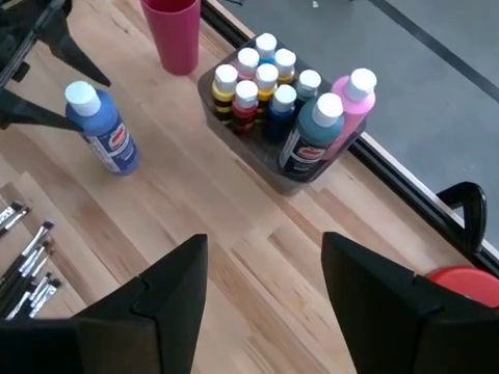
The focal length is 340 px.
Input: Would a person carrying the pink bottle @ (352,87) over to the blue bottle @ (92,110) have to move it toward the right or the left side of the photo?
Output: left
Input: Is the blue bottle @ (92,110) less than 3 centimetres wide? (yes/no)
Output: no
